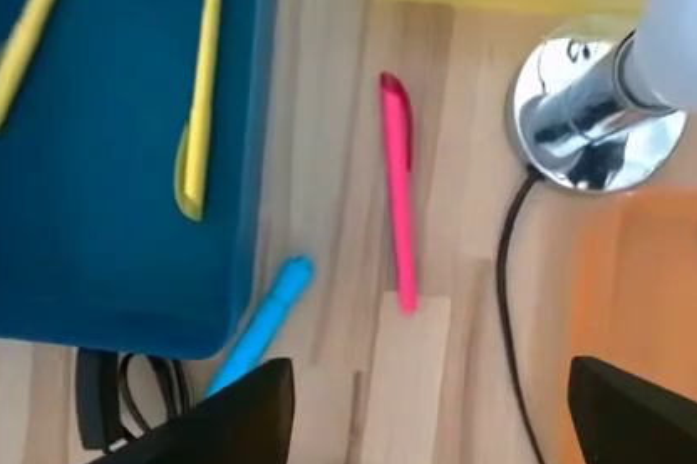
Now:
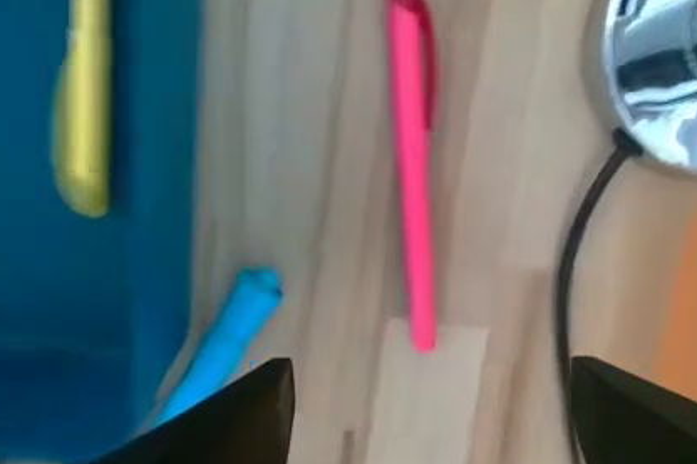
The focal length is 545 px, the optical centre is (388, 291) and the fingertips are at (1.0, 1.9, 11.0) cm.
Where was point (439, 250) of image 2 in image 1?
[417, 246]
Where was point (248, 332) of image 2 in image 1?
[291, 299]
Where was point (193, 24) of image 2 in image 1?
[263, 104]
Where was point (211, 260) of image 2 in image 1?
[267, 251]
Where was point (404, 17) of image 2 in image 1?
[392, 99]
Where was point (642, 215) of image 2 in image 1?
[549, 219]
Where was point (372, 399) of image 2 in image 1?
[373, 349]
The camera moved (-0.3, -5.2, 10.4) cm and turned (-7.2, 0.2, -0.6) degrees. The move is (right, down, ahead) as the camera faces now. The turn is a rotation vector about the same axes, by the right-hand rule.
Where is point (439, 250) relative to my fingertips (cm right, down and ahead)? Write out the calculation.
Match in image 1: (417, 246)
Lens distortion: small
Without the rotation = (417, 246) rotated by (7.2, -0.2, 0.6) degrees = (416, 176)
Parallax in y = 176 - 250 = -74 px
Pixels from centre = 176 - 291 = -115 px
Depth = (focal length * move down - pixels from centre * move ahead) / parallax = (545 * (-5.2) - (-115) * 10.4) / (-74) = (-2834 - (-1196)) / (-74) = -1638 / (-74) = 22.1 cm
Right of the camera = (x - centre x) * depth / focal length = (439 - 388) * 22.1 / 545 = 2.1 cm
Down from the camera = (y - centre y) * depth / focal length = (250 - 291) * 22.1 / 545 = -1.7 cm
From the fingertips = (right, down, depth) - fingertips = (2.1, -1.7, 22.1) - (1.0, 1.9, 11.0) = (1.1, -3.6, 11.1) cm
Between the fingers? no
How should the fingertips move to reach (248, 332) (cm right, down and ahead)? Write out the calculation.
Match in image 1: (291, 299)
Lens distortion: small
Without the rotation = (291, 299) rotated by (7.2, -0.2, 0.6) degrees = (289, 229)
Parallax in y = 229 - 332 = -103 px
Pixels from centre = 229 - 291 = -62 px
Depth = (focal length * move down - pixels from centre * move ahead) / parallax = (545 * (-5.2) - (-62) * 10.4) / (-103) = (-2834 - (-644.8)) / (-103) = -2189.2 / (-103) = 21.3 cm
Right of the camera = (x - centre x) * depth / focal length = (248 - 388) * 21.3 / 545 = -5.5 cm
Down from the camera = (y - centre y) * depth / focal length = (332 - 291) * 21.3 / 545 = 1.6 cm
From the fingertips = (right, down, depth) - fingertips = (-5.5, 1.6, 21.3) - (1.0, 1.9, 11.0) = (-6.5, -0.3, 10.3) cm
Between the fingers? no
